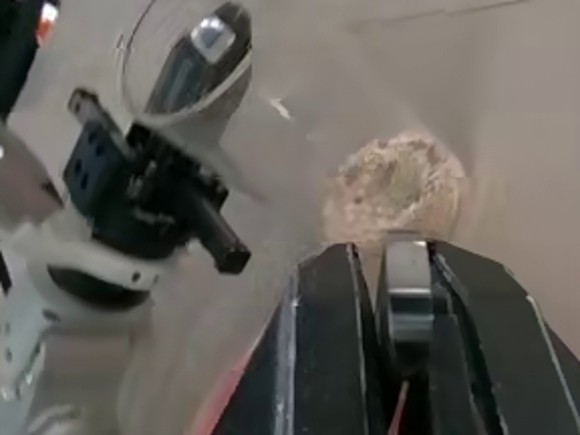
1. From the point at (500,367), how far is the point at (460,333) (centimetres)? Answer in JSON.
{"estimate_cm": 0.7}
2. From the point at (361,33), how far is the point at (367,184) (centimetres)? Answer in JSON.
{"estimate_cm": 10.4}
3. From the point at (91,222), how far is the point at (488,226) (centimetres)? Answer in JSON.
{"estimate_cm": 15.0}
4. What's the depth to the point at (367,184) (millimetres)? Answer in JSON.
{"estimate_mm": 326}
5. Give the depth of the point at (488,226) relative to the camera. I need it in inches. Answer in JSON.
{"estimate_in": 11.1}
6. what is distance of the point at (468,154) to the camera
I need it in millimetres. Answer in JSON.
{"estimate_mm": 304}
